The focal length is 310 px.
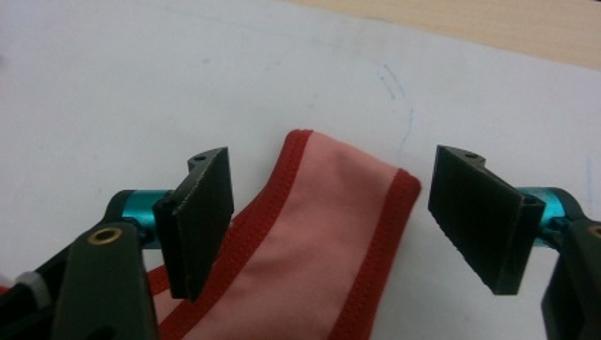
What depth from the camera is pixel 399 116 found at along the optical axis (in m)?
0.13

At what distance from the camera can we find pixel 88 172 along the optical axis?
5.04 inches

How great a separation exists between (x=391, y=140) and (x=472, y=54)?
6.4cm

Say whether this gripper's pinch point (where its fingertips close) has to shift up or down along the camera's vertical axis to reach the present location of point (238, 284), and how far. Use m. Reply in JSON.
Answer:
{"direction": "down", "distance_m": 0.032}

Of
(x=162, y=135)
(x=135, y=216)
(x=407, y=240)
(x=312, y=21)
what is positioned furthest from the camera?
(x=312, y=21)

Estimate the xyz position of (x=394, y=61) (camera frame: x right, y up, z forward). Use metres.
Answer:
(0.045, 0.052, 0.145)

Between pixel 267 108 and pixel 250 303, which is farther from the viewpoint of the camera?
pixel 267 108

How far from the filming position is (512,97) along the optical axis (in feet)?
0.44

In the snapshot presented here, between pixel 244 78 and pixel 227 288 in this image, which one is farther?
pixel 244 78

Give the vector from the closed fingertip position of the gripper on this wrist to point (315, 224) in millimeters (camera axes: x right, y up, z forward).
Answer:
(-3, -12, 2)

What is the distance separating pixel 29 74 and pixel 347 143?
0.526 feet

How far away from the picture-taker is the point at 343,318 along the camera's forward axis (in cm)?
10.2

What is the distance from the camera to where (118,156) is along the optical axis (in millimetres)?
131

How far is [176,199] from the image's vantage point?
0.217 ft

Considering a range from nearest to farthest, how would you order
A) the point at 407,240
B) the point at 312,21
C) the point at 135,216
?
the point at 135,216, the point at 407,240, the point at 312,21

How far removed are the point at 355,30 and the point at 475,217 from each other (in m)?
0.11

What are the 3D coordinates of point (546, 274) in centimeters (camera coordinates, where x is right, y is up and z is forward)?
(8.5, -3.6, 10.5)

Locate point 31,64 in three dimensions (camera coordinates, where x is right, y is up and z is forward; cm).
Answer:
(-13.5, 5.4, 15.4)

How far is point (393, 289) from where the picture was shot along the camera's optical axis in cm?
10.5

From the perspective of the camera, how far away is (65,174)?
128 mm

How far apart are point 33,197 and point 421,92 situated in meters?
0.17

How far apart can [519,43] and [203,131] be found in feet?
0.54

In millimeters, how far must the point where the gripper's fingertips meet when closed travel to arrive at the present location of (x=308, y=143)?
23

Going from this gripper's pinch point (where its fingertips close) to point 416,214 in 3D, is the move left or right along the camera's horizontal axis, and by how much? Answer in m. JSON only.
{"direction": "right", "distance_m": 0.034}

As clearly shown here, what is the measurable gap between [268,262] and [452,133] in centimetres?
9.2

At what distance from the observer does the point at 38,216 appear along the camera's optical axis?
0.397 feet

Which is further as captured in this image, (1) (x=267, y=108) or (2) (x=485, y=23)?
(2) (x=485, y=23)
